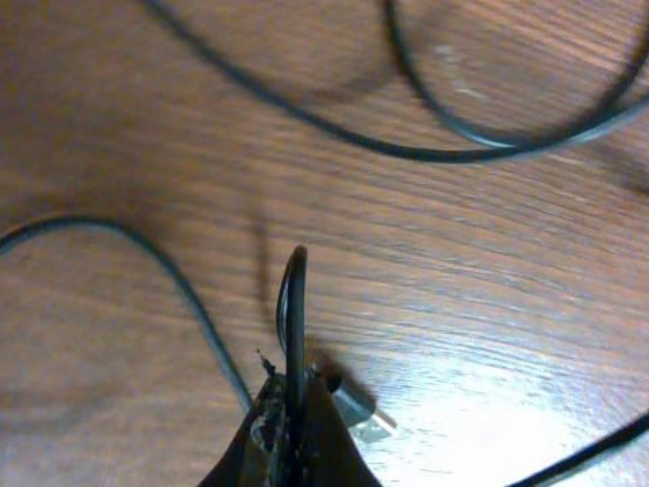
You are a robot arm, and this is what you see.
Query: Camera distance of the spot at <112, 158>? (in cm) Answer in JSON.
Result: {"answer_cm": 11.6}
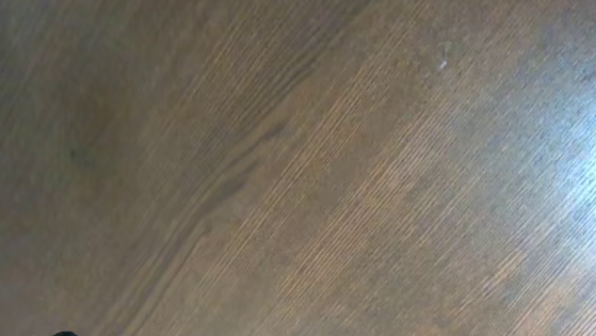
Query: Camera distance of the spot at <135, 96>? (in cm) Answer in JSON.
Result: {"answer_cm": 35.2}
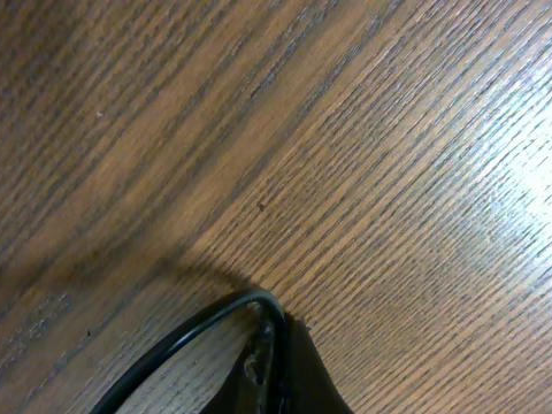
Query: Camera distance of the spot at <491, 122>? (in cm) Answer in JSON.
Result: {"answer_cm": 8.4}
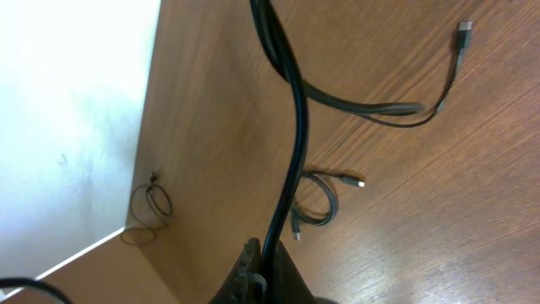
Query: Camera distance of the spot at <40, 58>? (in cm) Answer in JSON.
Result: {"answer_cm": 42.7}
